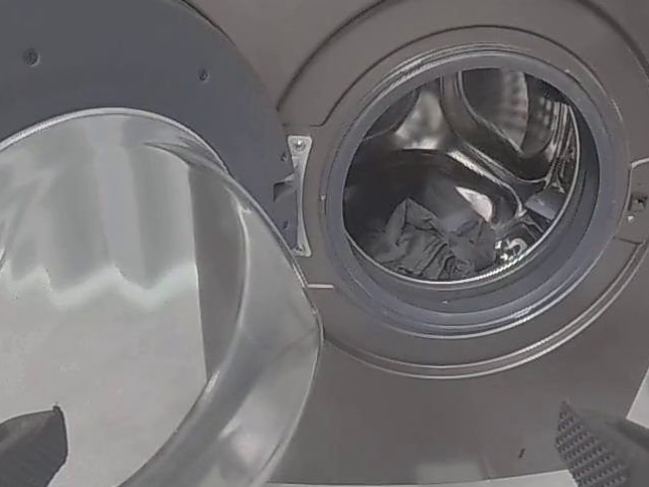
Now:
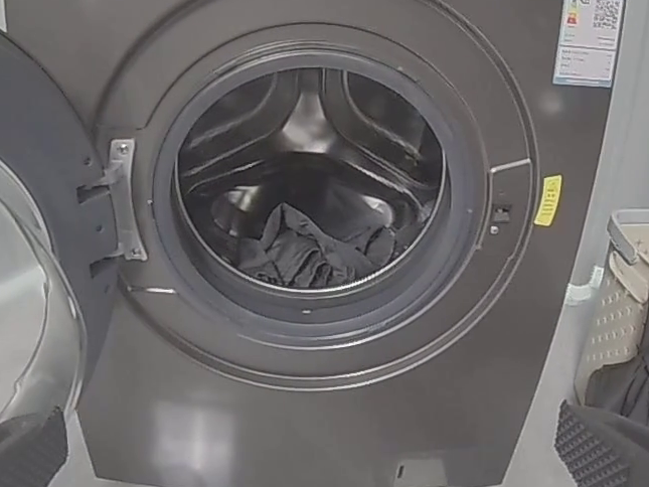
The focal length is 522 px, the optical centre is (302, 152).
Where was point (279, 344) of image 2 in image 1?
[429, 334]
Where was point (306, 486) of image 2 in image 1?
[430, 473]
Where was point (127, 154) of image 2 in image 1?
[303, 151]
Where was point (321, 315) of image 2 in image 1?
[460, 305]
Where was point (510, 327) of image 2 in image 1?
[634, 309]
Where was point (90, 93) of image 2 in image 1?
[274, 88]
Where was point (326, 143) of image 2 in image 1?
[436, 140]
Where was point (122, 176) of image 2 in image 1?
[298, 173]
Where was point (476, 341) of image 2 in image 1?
[604, 323]
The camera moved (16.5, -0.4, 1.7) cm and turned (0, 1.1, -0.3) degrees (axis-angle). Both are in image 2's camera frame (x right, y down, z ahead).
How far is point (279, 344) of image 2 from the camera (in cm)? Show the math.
In image 1: (429, 334)
Lens distortion: too large to triangulate
Depth ~ 57.6 cm
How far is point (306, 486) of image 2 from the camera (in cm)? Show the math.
In image 1: (430, 473)
Lens distortion: too large to triangulate
Depth ~ 65.5 cm
